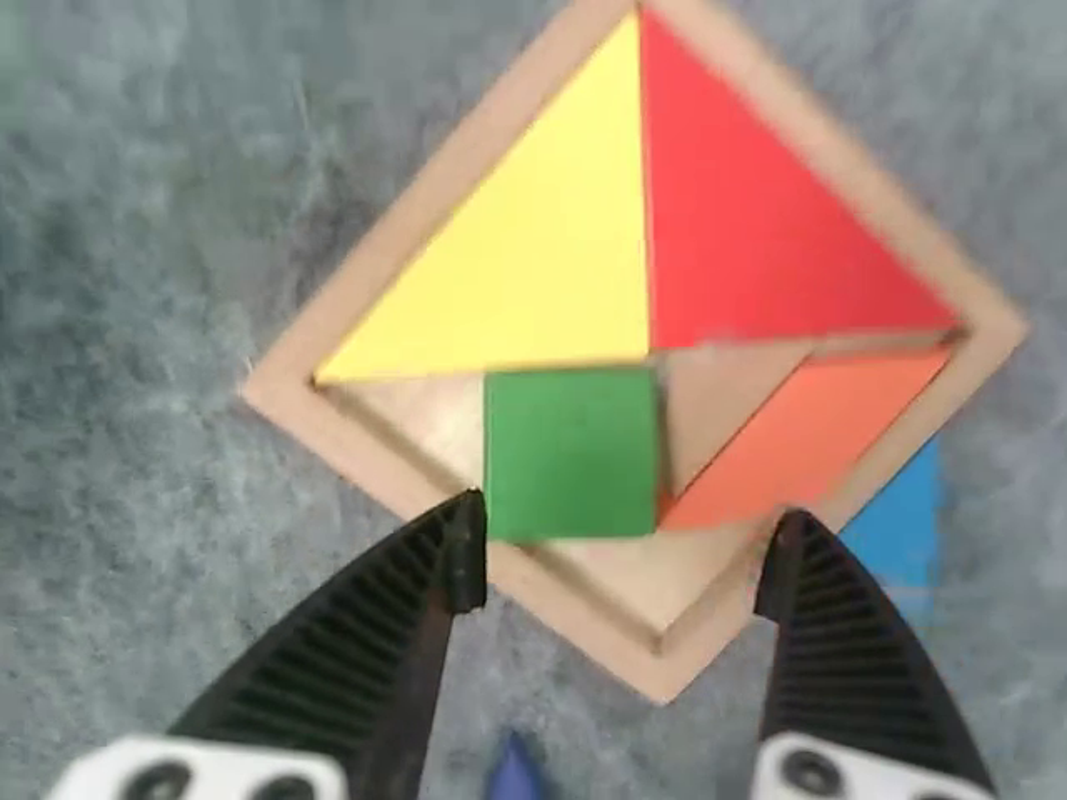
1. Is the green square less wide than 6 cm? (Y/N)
Y
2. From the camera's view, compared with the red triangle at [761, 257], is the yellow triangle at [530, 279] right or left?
left
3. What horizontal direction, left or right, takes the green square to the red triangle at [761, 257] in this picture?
right
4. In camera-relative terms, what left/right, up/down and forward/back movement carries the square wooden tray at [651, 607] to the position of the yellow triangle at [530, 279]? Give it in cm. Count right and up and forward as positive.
-2.8, +7.5, -1.8
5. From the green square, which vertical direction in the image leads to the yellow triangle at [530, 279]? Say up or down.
up
